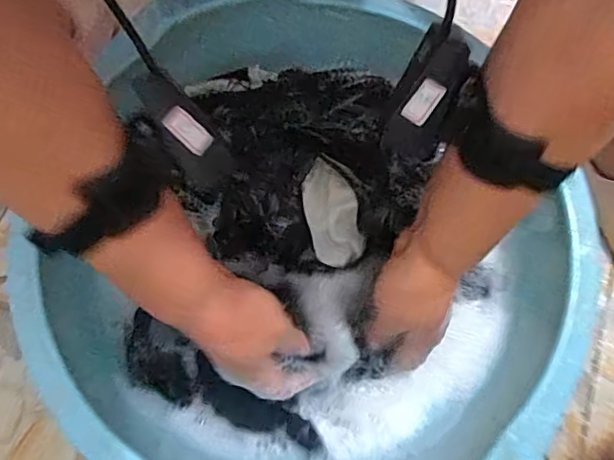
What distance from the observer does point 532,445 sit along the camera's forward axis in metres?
0.33

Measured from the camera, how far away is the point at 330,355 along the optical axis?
0.42m

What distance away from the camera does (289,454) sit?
1.440 ft

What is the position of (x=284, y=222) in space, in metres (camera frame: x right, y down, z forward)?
(-0.017, -0.005, 0.416)

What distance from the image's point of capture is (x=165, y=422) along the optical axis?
42.7 cm

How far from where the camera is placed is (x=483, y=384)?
42.6 cm

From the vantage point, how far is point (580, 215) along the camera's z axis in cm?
38.9

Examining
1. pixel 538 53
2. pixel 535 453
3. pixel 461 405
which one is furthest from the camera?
pixel 461 405

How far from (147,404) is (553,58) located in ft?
1.20

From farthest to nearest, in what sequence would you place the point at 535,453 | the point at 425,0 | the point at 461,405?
1. the point at 425,0
2. the point at 461,405
3. the point at 535,453

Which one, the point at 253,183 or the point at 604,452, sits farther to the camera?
the point at 604,452

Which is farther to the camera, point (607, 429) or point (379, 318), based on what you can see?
point (607, 429)

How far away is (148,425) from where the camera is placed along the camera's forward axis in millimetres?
421

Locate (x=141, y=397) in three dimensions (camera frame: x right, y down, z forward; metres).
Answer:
(-0.129, 0.131, 0.424)

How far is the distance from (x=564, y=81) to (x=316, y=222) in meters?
0.21

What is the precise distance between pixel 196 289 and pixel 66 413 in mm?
122

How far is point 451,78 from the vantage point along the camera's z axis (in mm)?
289

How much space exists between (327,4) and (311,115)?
0.308ft

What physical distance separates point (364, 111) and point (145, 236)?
208 mm

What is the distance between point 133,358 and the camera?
43.2 centimetres

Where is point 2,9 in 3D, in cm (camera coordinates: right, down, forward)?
(-13.1, -9.5, 23.4)

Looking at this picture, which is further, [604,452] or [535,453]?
[604,452]

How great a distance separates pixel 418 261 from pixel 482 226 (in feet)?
0.16
